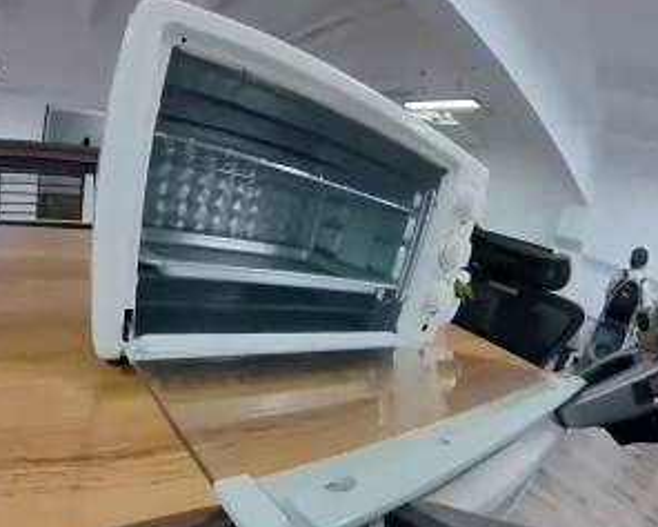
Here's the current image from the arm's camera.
Tell me how far it is between the spot at (18, 488) and the spot at (503, 252). Answer in millimetres.
1062 mm.
The spot at (36, 332) from the spot at (147, 296), distance (millimetres)?
133 mm.
What distance is the spot at (147, 296) from the camera at (millimetres)?
255 mm.
How far off is the spot at (325, 76) from whoever took this picture (millimetres)?
266 mm.
what depth is the spot at (110, 399) at
Answer in millimetres.
197 mm.
